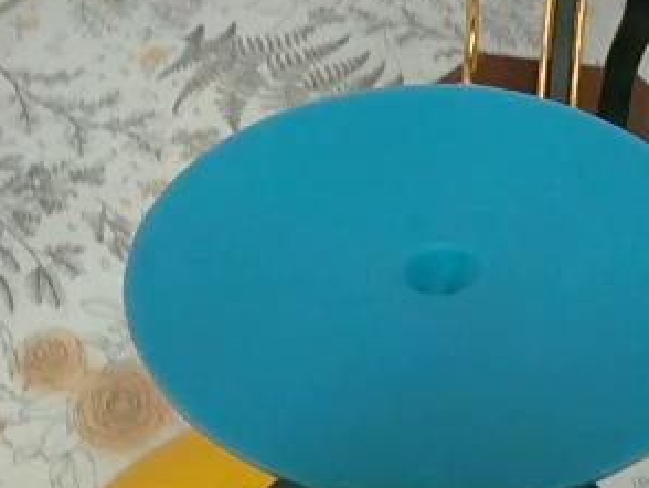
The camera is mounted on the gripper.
Question: Does the point at (93, 469) or the point at (621, 182) sit farther from the camera?
Answer: point at (93, 469)

Question: If I'm looking through this camera, how far away is the point at (619, 378) (m)? Number only.
Answer: 0.086

Question: depth check: the point at (517, 268) beyond the point at (325, 47)? Yes or no?
Answer: no

Question: What's the spatial distance between the point at (93, 469) and the point at (517, 268) (m)? Number only.
Answer: 0.286

